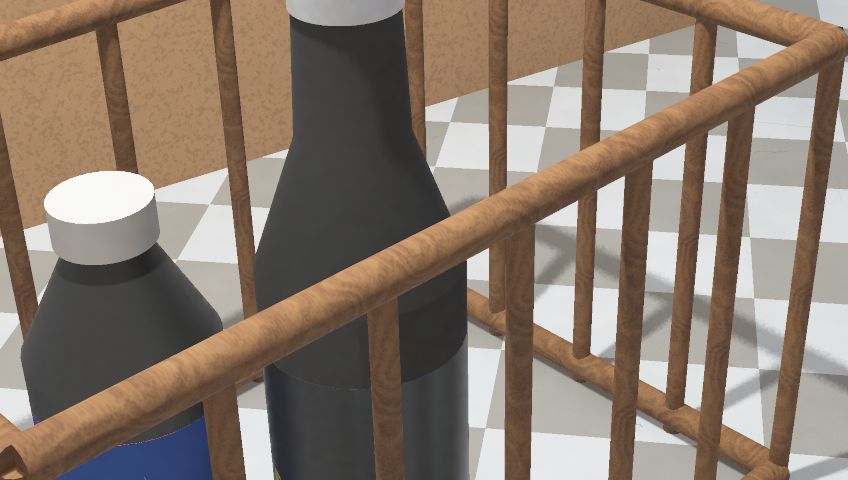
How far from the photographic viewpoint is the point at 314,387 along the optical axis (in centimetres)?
38.5

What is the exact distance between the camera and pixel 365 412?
386mm

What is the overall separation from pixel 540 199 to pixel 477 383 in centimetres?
24.1

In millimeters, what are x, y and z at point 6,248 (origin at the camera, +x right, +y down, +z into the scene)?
(-140, 3, 472)

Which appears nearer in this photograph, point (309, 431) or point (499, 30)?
point (309, 431)

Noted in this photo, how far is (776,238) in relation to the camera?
0.666 m

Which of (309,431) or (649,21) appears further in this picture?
(649,21)

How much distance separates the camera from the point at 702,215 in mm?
687

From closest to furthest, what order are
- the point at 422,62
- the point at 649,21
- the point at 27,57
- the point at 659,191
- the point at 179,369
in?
1. the point at 179,369
2. the point at 422,62
3. the point at 27,57
4. the point at 659,191
5. the point at 649,21

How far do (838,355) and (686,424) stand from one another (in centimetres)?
9.2

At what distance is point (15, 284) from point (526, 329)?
0.203m

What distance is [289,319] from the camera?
298mm

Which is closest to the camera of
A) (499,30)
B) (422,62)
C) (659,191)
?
(499,30)

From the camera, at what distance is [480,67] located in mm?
809

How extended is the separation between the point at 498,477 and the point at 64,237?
210 millimetres

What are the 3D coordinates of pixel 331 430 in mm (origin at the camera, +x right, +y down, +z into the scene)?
(-26, 53, 391)

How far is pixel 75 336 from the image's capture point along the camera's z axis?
0.389 metres

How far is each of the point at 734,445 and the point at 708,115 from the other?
0.588 ft

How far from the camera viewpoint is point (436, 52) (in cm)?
78.7

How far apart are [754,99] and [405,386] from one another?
126 mm

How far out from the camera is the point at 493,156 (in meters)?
0.559

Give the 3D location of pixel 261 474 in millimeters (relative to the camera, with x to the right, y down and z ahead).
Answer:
(-61, 88, 529)

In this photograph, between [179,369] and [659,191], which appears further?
[659,191]
